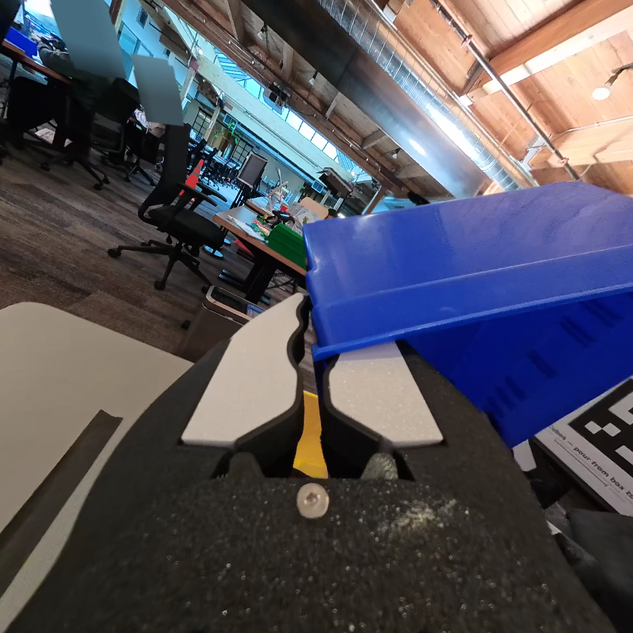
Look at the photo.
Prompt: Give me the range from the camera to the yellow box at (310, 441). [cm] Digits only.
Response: 36.3

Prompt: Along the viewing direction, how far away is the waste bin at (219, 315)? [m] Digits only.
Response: 1.320

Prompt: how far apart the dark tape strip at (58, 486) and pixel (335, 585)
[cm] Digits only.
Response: 29.5

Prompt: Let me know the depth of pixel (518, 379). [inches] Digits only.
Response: 9.8

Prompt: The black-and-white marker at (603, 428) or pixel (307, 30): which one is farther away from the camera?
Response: pixel (307, 30)

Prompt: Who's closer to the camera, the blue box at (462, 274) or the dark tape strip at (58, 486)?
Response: blue box

